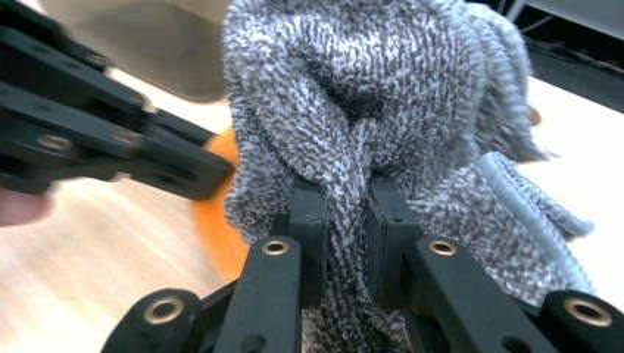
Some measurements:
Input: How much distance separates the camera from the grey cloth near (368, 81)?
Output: 8.7 cm.
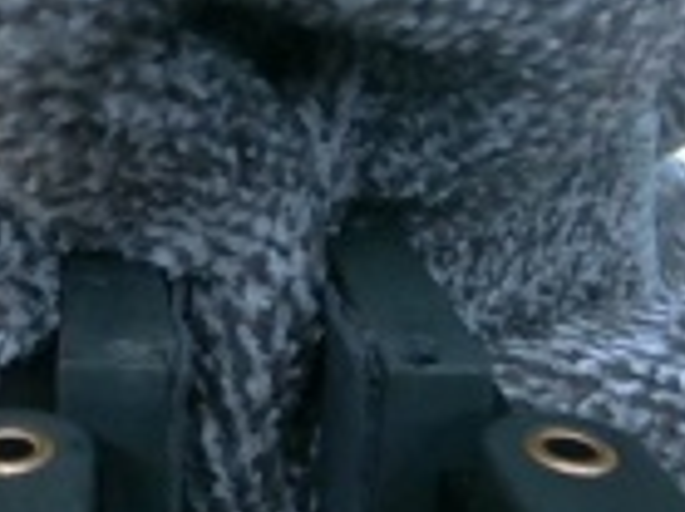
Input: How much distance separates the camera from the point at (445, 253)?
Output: 10.1 cm.
